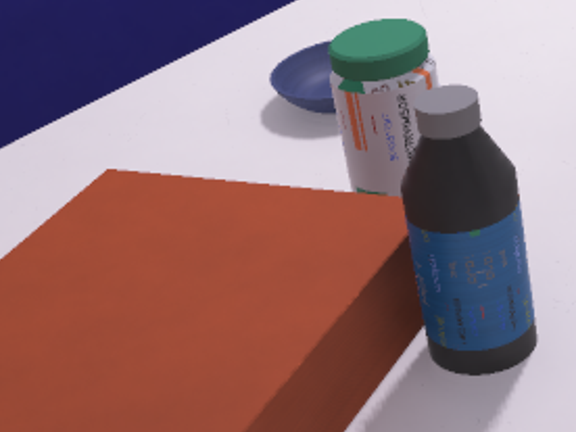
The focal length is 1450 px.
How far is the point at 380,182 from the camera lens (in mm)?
839

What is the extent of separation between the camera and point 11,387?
2.242 feet

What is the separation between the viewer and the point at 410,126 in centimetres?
82.1

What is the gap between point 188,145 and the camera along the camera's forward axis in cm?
101.4

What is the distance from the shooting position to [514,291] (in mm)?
700

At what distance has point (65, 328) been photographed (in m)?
0.72
